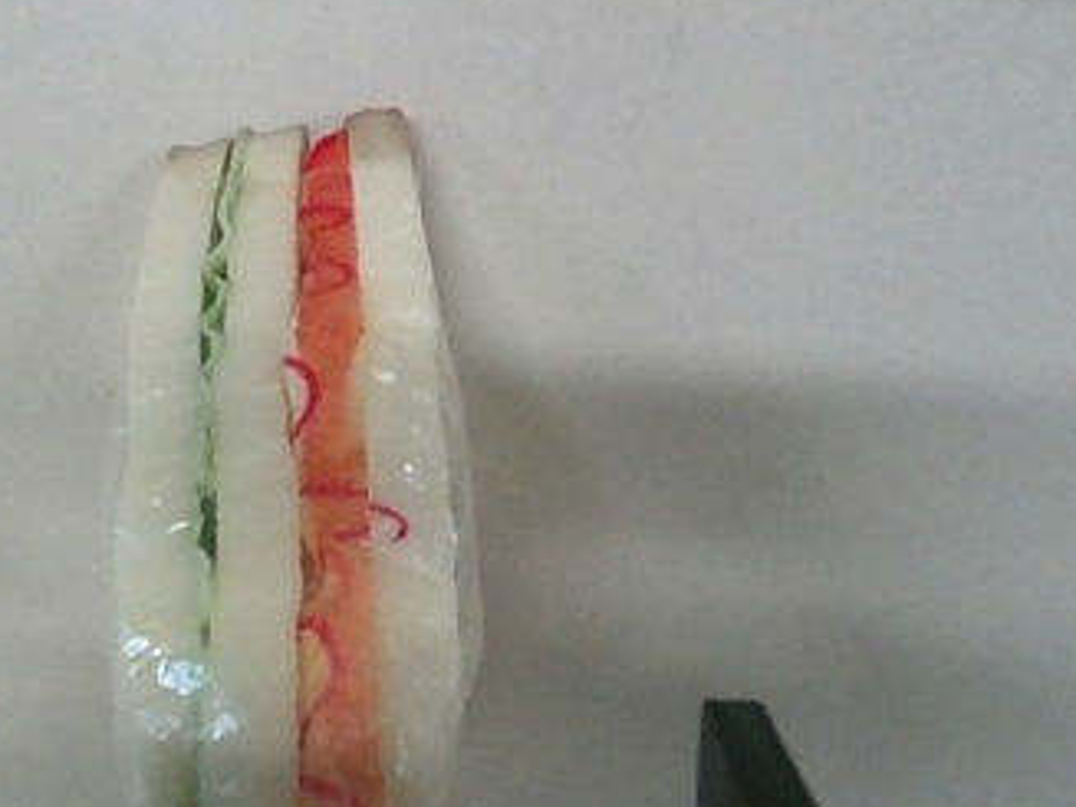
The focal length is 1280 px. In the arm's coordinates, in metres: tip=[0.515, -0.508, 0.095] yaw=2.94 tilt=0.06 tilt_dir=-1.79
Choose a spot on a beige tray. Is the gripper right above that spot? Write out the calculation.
Beige tray: pixel (929, 367)
Where the gripper would land: (350, 710)
Error right in the image ≈ 0.107 m
Error up in the image ≈ 0.032 m
Image right, in the arm's axes = (cos(yaw), sin(yaw)) = (cos(2.94), sin(2.94)) = (-0.980, 0.200)
Image up, in the arm's axes = (-sin(yaw), cos(yaw)) = (-0.200, -0.980)
Move = error right * image right + error up * image up = 0.107 * (-0.980, 0.200) + 0.032 * (-0.200, -0.980) = (-0.111, -0.010) m
Goal = tip + move = (0.515, -0.508) + (-0.111, -0.010) = (0.404, -0.518) m
Distance to move = sqrt((-0.111)^2 + (-0.010)^2) = 0.111 m
Lined up (within 0.02 m)? 0.111 >= 0.02, so no
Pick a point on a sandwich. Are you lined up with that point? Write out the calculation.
Sandwich: pixel (297, 561)
Where the gripper would land: (350, 710)
Error right in the image ≈ -0.008 m
Error up in the image ≈ 0.018 m
Image right, in the arm's axes = (cos(yaw), sin(yaw)) = (cos(2.94), sin(2.94)) = (-0.980, 0.200)
Image up, in the arm's axes = (-sin(yaw), cos(yaw)) = (-0.200, -0.980)
Move = error right * image right + error up * image up = -0.008 * (-0.980, 0.200) + 0.018 * (-0.200, -0.980) = (0.004, -0.019) m
Goal = tip + move = (0.515, -0.508) + (0.004, -0.019) = (0.519, -0.527) m
Distance to move = sqrt(0.004^2 + (-0.019)^2) = 0.019 m
Lined up (within 0.02 m)? 0.019 < 0.02, so yes
